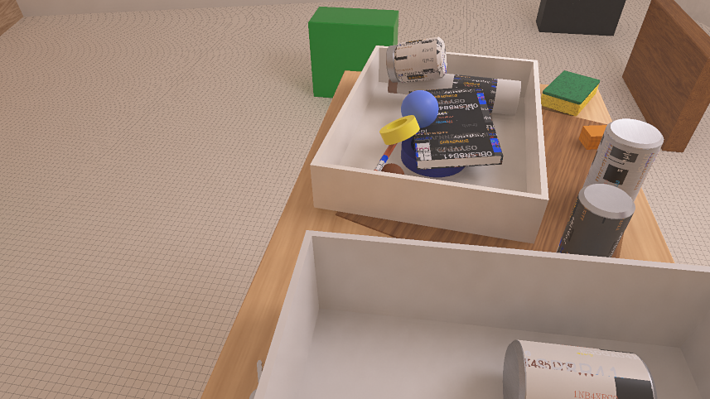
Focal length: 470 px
Can you tell how far the book near [458, 132] is from the camera? Answer in inches. Leave out the unit. 28
Can you tell me which is farther away, the spot at pixel [248, 89] or the can near [596, 221]? spot at pixel [248, 89]
Given 10 inches, is the jar near [417, 60] nearer the camera than that? No.
What depth does the camera see the spot at pixel [319, 266] at? Answer in inches. Leave out the unit. 19
How far off is the spot at pixel [78, 290] from whoever took this picture? Answer in inches. Leave out the unit. 63
